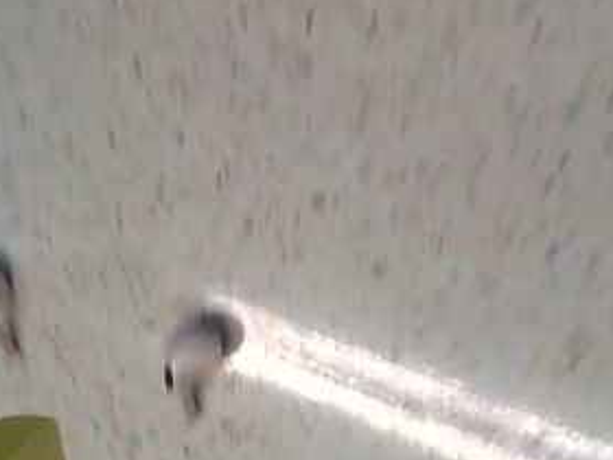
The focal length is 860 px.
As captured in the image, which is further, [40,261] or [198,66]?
[40,261]

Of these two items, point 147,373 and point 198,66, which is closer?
point 198,66

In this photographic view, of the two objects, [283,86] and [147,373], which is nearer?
[283,86]

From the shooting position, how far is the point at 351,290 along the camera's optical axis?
233mm

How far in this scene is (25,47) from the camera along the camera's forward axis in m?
0.27

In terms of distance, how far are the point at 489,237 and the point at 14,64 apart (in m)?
0.16

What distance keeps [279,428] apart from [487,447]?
60 millimetres

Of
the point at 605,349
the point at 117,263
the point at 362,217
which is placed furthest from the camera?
the point at 117,263

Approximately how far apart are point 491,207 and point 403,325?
40 mm

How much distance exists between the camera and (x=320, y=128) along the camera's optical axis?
0.23 meters

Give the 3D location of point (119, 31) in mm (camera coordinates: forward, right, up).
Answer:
(249, -55, 58)

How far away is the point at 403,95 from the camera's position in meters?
0.22

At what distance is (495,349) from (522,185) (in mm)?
43

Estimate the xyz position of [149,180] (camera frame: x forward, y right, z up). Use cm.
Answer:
(25.4, -4.6, 1.5)

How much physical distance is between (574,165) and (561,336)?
0.04 meters

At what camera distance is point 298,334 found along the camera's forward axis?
0.24m

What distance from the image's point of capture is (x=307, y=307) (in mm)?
239

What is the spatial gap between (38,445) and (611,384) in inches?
6.12

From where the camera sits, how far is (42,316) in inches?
11.08

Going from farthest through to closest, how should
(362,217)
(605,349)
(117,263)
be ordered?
(117,263), (362,217), (605,349)

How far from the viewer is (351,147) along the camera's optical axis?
0.23m

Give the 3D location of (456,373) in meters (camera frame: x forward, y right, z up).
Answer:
(0.225, 0.039, -0.037)

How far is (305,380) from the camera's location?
24.4 cm
